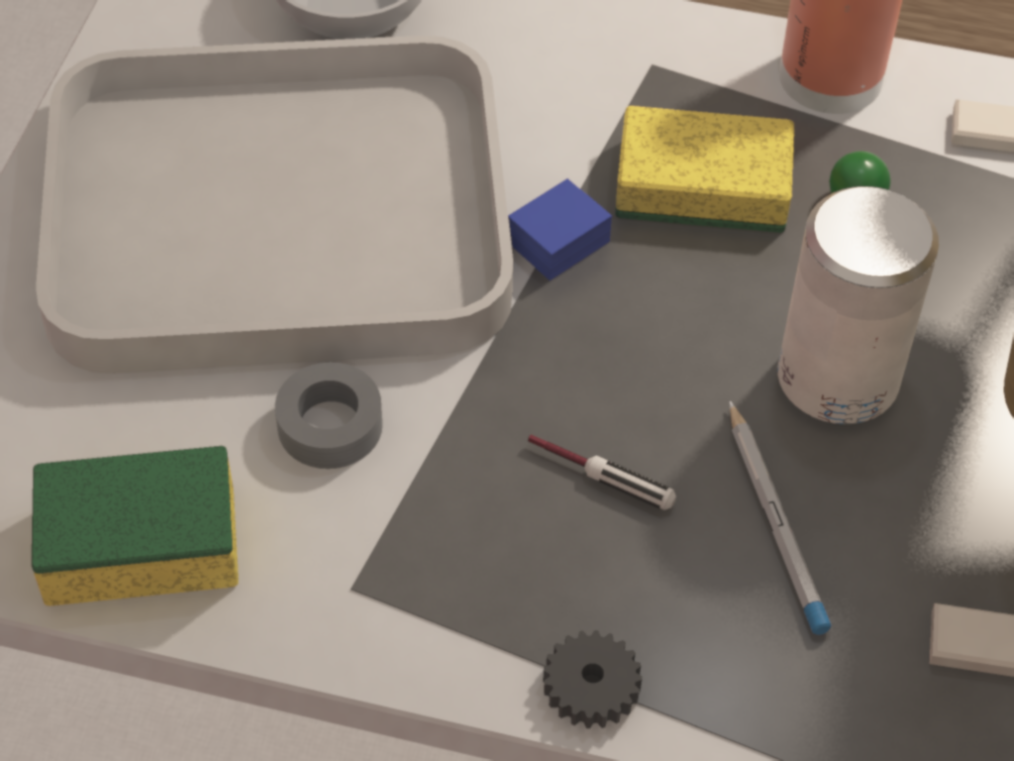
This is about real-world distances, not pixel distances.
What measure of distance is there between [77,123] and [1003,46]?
2.429 feet

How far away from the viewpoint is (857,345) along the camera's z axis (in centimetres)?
100.0

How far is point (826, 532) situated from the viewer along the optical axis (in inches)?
40.07

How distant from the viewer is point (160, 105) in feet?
3.914

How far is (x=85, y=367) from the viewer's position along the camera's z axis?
107.3 centimetres

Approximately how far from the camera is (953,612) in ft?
3.202

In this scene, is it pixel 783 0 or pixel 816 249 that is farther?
pixel 783 0

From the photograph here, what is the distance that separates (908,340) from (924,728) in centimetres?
19.9

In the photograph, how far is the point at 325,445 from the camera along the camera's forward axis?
1.025m

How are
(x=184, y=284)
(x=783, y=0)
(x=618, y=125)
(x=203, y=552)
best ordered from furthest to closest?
1. (x=783, y=0)
2. (x=618, y=125)
3. (x=184, y=284)
4. (x=203, y=552)

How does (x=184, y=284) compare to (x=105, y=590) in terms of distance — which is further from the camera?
(x=184, y=284)

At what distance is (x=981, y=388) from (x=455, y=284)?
0.968 feet

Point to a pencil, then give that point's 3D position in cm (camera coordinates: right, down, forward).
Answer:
[779,525], at (13.9, 7.4, 100.9)

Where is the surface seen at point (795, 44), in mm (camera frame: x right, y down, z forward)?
(172, -200, 1180)

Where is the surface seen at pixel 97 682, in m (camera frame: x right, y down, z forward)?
(-0.385, 0.283, 1.860)

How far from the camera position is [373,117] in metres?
1.189

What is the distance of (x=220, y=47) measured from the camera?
1186mm

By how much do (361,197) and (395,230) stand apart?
3.2cm
